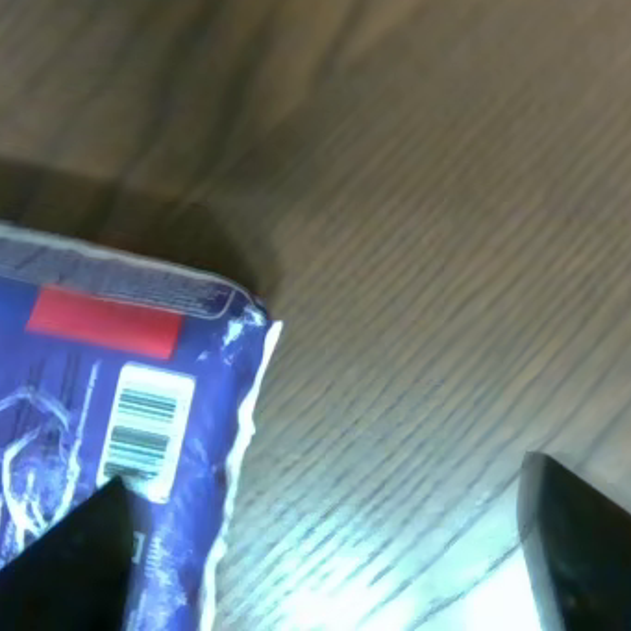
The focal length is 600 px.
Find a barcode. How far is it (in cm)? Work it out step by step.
Pixel: (154, 391)
Edge pixels: (110, 426), (179, 440)
Size in pixels = sqrt((179 - 110)^2 + (440 - 426)^2) = 70 px
Physical size: about 1.7 cm
Distance from the camera = focal length * physical size / size in pixels = 600 * 1.7 / 70 = 14.6 cm
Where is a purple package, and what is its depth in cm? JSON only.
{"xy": [15, 363], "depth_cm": 14.8}
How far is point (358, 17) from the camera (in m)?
0.203
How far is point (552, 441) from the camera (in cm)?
21.0
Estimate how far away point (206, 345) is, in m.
0.151
